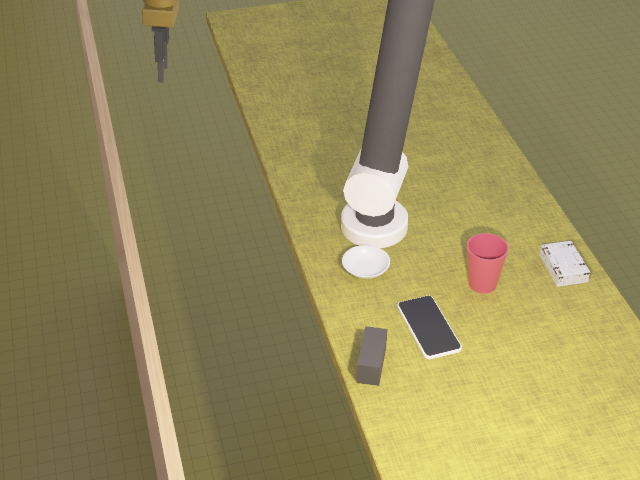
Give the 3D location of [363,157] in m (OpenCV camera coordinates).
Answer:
(0.081, -0.154, 2.000)

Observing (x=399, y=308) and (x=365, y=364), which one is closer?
(x=365, y=364)

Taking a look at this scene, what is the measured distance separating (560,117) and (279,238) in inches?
49.66

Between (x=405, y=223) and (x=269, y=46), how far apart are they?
793mm

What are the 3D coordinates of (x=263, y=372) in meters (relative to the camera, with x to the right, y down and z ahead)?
(-0.162, 0.380, 3.067)

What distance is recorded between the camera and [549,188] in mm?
3720

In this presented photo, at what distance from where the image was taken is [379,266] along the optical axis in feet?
6.701

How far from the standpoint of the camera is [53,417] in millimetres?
2941

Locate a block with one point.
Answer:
(372, 356)

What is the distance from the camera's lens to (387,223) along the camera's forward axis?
6.859 ft

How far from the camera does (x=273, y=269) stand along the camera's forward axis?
11.162 ft

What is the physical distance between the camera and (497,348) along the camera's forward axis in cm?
188.5

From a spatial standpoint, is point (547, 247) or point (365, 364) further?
point (547, 247)

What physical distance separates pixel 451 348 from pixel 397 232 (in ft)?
0.985

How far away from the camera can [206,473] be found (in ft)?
9.175

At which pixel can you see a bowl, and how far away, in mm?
(366, 261), 2055 mm

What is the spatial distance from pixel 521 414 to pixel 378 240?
1.546 ft

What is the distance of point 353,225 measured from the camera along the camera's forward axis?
208.9 centimetres

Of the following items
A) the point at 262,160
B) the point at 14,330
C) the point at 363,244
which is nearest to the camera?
the point at 363,244
